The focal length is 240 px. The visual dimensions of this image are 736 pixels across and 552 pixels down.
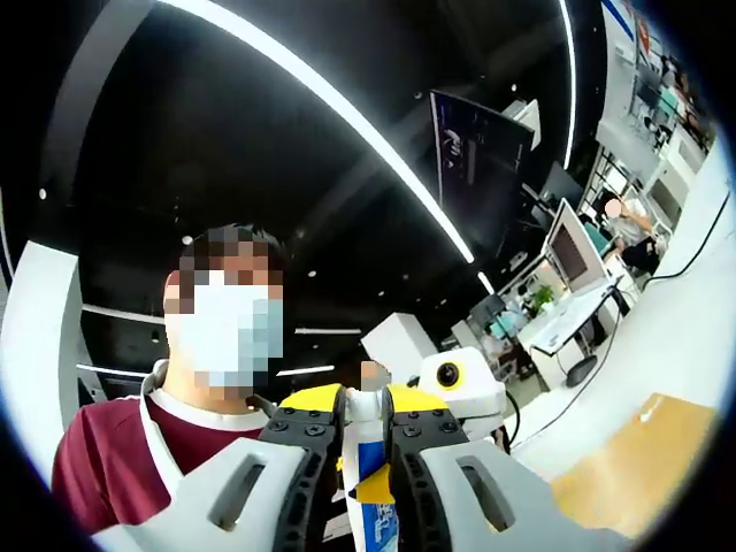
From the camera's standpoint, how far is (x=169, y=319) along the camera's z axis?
25.8 cm

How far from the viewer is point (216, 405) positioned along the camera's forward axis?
26.1 cm
